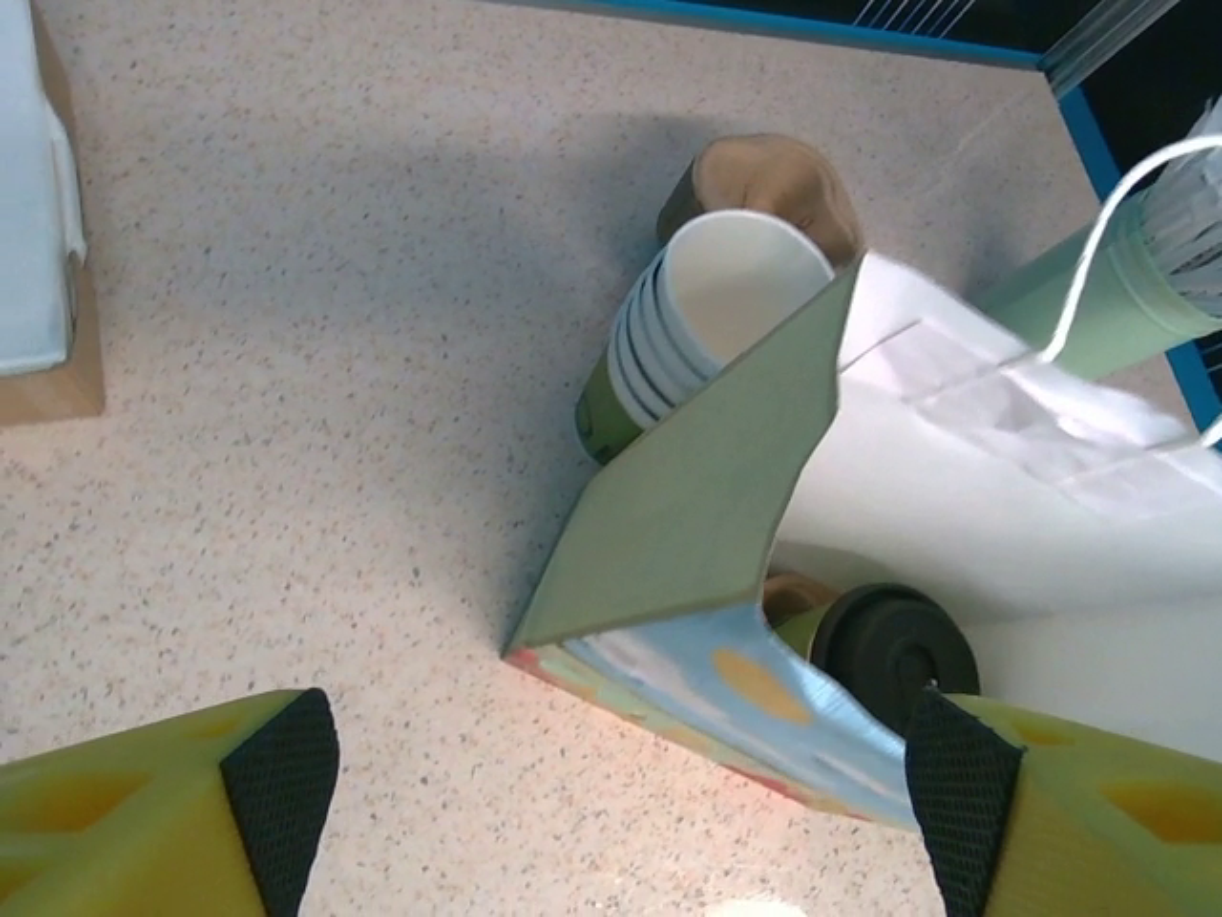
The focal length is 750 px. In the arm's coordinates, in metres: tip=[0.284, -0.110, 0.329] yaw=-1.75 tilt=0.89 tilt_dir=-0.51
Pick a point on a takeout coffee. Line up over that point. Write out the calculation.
Takeout coffee: at (883, 650)
Where the gripper would land: (387, 727)
Error right in the image ≈ 0.201 m
Error up in the image ≈ 0.035 m
Image right, in the arm's axes = (cos(yaw), sin(yaw)) = (cos(-1.75), sin(-1.75)) = (-0.178, -0.984)
Image up, in the arm's axes = (-sin(yaw), cos(yaw)) = (0.984, -0.178)
Move = error right · image right + error up · image up = 0.201 · (-0.178, -0.984) + 0.035 · (0.984, -0.178) = (-0.001, -0.204) m
New position = tip + move = (0.284, -0.110) + (-0.001, -0.204) = (0.283, -0.314) m
Length of the move = √((-0.001)² + (-0.204)²) = 0.204 m
Lined up already (within 0.02 m)? 0.204 ≥ 0.02, so no
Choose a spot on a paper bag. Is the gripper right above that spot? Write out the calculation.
Paper bag: at (697, 478)
Where the gripper would land: (387, 727)
Error right in the image ≈ 0.072 m
Error up in the image ≈ 0.078 m
Image right, in the arm's axes = (cos(yaw), sin(yaw)) = (cos(-1.75), sin(-1.75)) = (-0.178, -0.984)
Image up, in the arm's axes = (-sin(yaw), cos(yaw)) = (0.984, -0.178)
Move = error right · image right + error up · image up = 0.072 · (-0.178, -0.984) + 0.078 · (0.984, -0.178) = (0.064, -0.085) m
New position = tip + move = (0.284, -0.110) + (0.064, -0.085) = (0.348, -0.195) m
Length of the move = √(0.064² + (-0.085)²) = 0.106 m
Lined up (within 0.02 m)? 0.106 ≥ 0.02, so no
